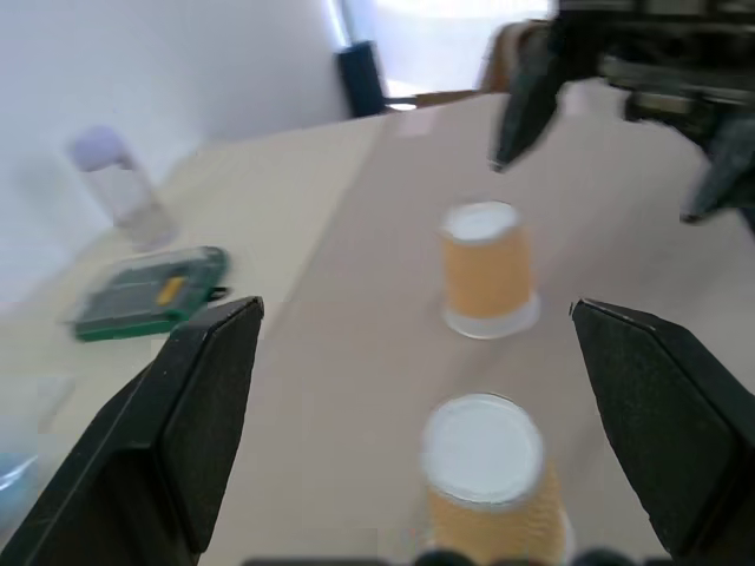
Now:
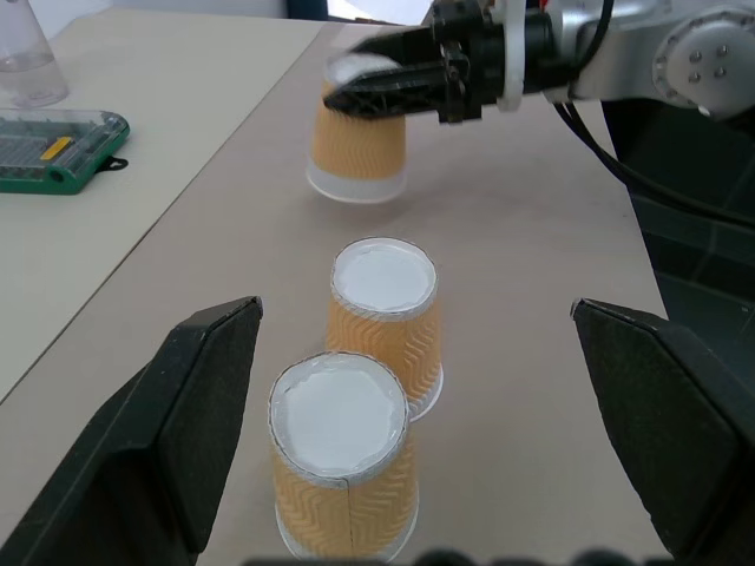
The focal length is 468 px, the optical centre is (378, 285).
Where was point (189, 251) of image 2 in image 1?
[292, 374]
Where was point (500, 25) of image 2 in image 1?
moved
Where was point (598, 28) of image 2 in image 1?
moved
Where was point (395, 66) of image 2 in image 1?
moved
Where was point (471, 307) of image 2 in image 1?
hidden
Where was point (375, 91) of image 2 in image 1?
moved
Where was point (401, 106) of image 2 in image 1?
moved
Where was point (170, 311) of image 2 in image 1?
[281, 442]
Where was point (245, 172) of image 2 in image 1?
[335, 283]
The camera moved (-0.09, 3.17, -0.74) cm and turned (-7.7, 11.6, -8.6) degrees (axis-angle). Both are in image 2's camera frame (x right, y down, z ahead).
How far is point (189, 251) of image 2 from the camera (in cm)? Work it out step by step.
In image 1: (292, 374)
Lens distortion: small
With the camera's turn undone = (292, 374) rotated by (7.7, -11.6, 8.6) degrees = (183, 292)
Parallax in y = 292 - 251 = 41 px
Pixels from centre = 292 - 285 = 7 px
Depth = (focal length × move down - pixels from centre × move ahead) / parallax = (468 × 3.17 - 7 × (-0.74)) / 41 = (1483.56 - (-5.18)) / 41 = 1488.74 / 41 = 36.3 cm
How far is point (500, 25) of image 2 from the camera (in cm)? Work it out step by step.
In image 1: it moved, so can't triangulate
Depth ≈ 27.7 cm
